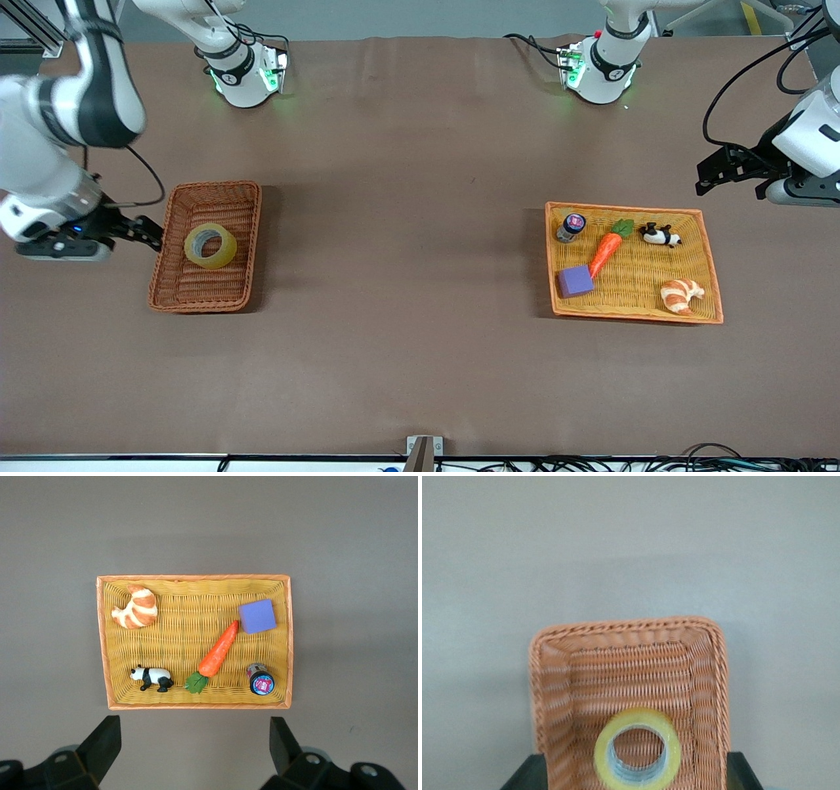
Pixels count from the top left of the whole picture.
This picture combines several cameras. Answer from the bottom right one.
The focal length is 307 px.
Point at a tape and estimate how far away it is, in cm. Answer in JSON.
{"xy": [638, 788], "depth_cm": 40.2}
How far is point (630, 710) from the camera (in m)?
0.429
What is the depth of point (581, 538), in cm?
43.2
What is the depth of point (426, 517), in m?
0.425
